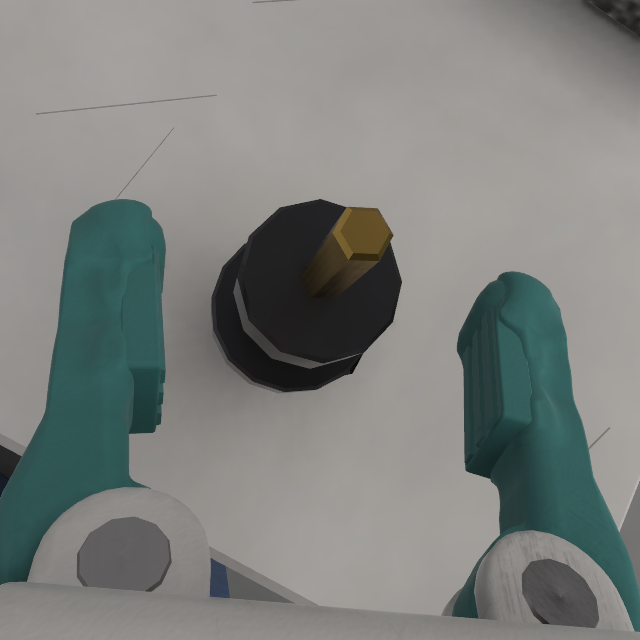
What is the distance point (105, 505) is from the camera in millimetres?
66

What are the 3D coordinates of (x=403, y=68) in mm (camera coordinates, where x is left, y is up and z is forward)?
(-36, 108, 254)

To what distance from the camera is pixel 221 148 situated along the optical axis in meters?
0.234

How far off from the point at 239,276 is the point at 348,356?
0.028m

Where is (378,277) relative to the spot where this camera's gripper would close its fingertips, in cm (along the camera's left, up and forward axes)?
(-1.2, 0.1, 0.6)

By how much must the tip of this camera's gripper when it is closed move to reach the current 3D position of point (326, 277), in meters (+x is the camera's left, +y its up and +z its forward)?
(-0.001, 0.000, -0.015)

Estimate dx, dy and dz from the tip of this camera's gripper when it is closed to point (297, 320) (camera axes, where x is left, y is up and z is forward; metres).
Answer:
(0.005, -0.008, 0.001)

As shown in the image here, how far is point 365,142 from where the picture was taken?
0.806 ft

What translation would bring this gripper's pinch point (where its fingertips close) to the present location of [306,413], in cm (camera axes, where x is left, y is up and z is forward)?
(0.6, -4.3, 10.2)

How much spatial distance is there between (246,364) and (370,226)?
7.6cm

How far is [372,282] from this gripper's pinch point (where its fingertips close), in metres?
0.012

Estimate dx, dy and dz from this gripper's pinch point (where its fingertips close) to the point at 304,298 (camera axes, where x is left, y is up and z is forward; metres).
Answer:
(0.004, -0.003, 0.002)

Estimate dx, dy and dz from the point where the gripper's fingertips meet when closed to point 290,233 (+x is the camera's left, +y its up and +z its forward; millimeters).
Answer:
(7, 11, 4)

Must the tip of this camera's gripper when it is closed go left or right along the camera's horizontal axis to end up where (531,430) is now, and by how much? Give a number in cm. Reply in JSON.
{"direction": "right", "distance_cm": 3.3}

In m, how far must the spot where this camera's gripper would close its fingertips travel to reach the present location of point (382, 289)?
0.014

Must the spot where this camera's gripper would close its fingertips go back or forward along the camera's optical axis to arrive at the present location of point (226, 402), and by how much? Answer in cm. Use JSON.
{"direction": "forward", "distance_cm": 9.7}

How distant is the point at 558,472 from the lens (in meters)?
0.088

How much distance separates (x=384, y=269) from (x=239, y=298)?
3.2cm

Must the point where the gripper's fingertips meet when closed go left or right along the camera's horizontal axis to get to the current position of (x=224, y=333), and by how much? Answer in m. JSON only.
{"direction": "left", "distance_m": 0.026}

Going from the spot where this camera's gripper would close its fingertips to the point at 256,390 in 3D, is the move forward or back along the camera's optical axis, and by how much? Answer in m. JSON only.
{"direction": "forward", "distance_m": 0.099}
